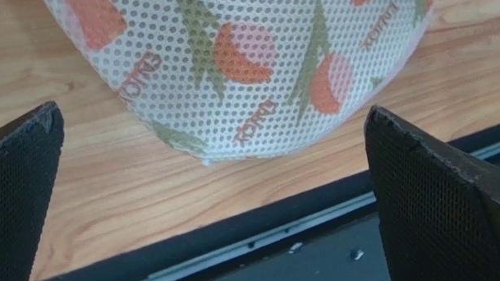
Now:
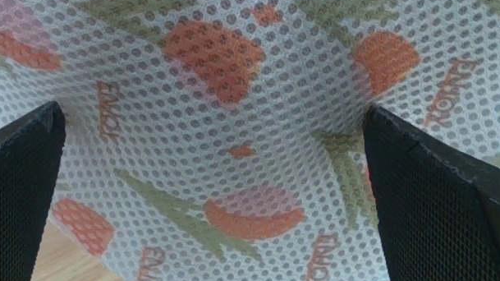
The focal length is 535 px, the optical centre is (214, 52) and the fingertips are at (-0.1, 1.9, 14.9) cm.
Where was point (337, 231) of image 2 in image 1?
[279, 101]
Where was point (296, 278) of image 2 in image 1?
[234, 127]
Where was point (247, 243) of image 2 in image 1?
[222, 80]
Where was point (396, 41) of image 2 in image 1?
out of view
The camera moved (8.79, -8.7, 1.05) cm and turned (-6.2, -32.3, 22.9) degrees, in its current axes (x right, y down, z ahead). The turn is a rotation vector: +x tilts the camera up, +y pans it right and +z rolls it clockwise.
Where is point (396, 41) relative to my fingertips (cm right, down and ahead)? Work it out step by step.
Match in image 1: out of view, so can't triangulate
Depth by eye ≈ 13.5 cm
Right of the camera = (x - centre x) * depth / focal length = (396 - 214) * 13.5 / 535 = 4.6 cm
Down from the camera = (y - centre y) * depth / focal length = (41 - 52) * 13.5 / 535 = -0.3 cm
From the fingertips = (right, down, depth) - fingertips = (4.6, -0.3, 13.5) - (-0.1, 1.9, 14.9) = (4.7, -2.2, -1.4) cm
Between the fingers? no
